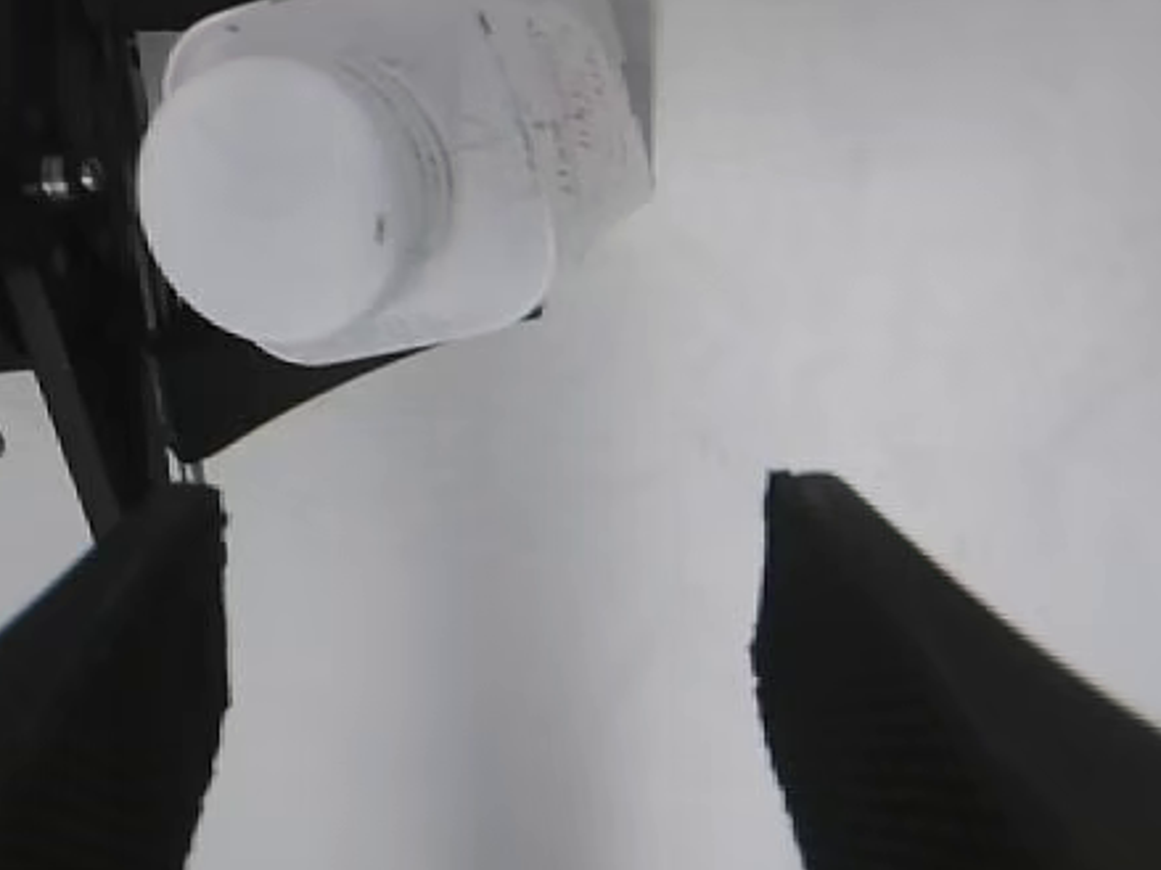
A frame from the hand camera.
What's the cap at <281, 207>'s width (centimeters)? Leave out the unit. 3.8
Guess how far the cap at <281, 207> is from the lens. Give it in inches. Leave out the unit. 6.6
